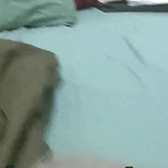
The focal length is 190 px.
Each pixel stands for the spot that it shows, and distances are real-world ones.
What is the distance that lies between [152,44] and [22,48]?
33.0cm

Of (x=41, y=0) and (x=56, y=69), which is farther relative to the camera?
(x=41, y=0)

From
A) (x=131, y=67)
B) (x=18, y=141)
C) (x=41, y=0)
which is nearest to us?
(x=18, y=141)

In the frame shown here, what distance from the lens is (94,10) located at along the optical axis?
0.73 m

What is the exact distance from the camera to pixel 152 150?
23.1 centimetres

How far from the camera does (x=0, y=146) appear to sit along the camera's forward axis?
7.84 inches

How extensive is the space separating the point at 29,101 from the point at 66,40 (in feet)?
1.03

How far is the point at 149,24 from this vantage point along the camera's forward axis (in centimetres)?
59.3

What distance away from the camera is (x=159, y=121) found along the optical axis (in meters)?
0.27

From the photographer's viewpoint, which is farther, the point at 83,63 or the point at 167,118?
the point at 83,63

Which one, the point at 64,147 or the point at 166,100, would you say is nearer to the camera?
the point at 64,147

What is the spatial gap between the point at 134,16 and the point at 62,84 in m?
0.45

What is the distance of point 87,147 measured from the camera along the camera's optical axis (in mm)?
239

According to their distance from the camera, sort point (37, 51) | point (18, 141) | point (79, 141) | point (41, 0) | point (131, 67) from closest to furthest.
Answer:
point (18, 141) < point (79, 141) < point (37, 51) < point (131, 67) < point (41, 0)

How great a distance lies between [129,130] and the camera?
259 millimetres

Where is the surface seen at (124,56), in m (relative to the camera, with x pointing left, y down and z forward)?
(-0.092, -0.065, 0.427)

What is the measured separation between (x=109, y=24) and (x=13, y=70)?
1.371ft

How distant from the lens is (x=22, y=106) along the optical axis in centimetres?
22.5

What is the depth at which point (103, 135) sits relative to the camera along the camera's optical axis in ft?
0.83

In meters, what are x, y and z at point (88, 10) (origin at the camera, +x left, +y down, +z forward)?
(-0.023, -0.300, 0.741)

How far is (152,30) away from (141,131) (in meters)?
0.39

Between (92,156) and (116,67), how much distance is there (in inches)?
8.27

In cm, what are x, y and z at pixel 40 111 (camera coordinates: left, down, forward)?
(5.4, 3.4, 23.4)
